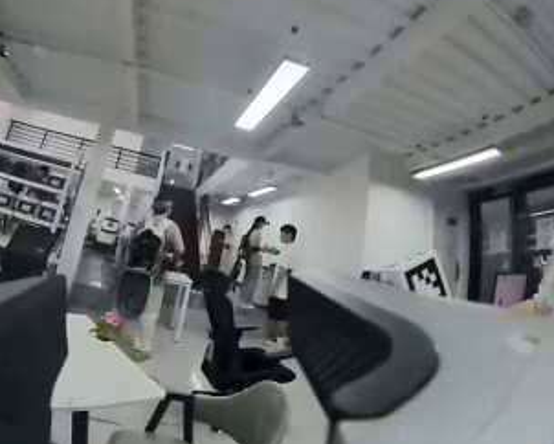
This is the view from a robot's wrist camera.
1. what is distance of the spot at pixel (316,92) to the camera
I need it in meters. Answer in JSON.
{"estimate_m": 2.77}
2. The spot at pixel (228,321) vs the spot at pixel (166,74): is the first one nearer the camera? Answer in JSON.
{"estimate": true}
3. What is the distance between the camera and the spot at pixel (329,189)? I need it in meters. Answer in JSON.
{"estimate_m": 4.74}
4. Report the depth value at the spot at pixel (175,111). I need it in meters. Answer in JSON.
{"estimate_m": 3.37}
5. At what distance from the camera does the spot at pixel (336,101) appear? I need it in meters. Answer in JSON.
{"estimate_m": 2.63}
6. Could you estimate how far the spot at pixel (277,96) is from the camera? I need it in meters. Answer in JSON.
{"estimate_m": 2.13}
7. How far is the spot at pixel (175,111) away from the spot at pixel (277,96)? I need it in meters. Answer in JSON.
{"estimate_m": 1.94}
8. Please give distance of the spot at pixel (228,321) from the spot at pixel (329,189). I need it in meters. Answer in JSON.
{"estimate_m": 3.35}
